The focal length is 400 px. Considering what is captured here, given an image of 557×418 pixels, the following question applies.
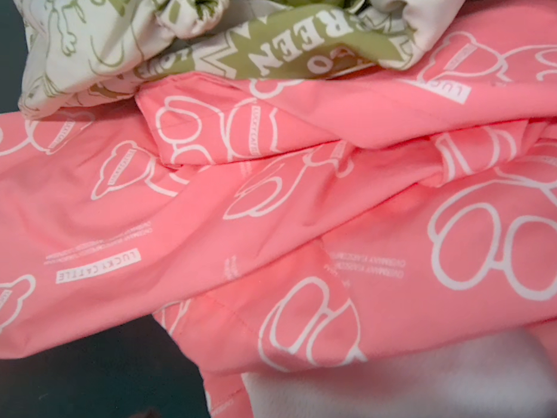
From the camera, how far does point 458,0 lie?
121 millimetres

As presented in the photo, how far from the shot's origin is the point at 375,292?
0.121 metres

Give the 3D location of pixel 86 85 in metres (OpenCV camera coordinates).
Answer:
(-0.079, -0.049, 0.185)

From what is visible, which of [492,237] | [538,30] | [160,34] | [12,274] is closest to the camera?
[492,237]

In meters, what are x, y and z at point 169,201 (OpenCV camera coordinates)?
(-0.047, -0.003, 0.193)

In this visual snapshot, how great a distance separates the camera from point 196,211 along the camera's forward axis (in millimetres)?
182

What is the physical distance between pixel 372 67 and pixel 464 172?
5.0 cm

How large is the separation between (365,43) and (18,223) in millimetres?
177

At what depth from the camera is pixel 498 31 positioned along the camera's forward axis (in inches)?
5.17

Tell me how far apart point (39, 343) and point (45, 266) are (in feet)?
0.104

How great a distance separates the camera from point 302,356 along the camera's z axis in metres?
0.129

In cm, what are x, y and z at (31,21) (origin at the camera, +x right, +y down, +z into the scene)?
(-11.3, -8.3, 21.0)

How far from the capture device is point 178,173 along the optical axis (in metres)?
0.197

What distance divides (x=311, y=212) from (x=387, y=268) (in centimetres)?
3.5

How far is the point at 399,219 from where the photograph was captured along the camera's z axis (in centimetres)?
12.6

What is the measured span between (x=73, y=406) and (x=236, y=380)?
0.234 feet

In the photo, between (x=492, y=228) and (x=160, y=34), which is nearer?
(x=492, y=228)

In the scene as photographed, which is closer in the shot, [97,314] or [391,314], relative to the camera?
[391,314]

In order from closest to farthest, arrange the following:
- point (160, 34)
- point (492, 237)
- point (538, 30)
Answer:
point (492, 237), point (538, 30), point (160, 34)

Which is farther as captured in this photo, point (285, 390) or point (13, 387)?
point (13, 387)

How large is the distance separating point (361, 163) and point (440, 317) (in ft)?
0.195

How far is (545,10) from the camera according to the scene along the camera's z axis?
130 millimetres

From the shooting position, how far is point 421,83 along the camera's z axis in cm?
12.8
